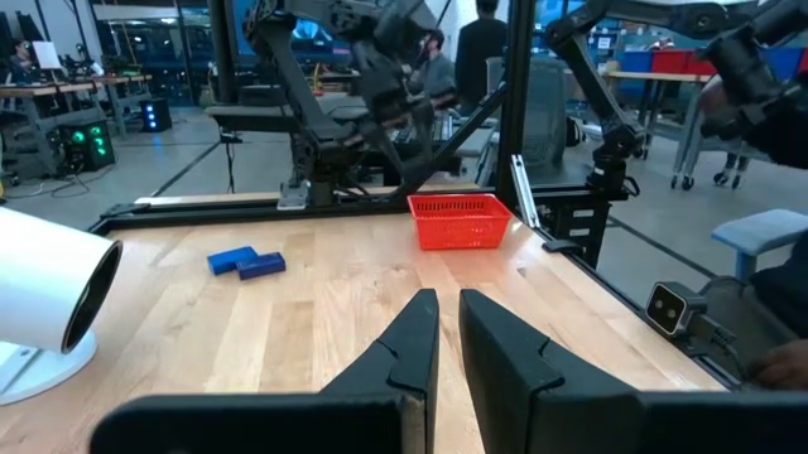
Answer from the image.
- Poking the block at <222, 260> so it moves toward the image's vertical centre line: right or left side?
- left
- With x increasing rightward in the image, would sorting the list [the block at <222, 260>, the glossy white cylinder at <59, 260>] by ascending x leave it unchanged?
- no
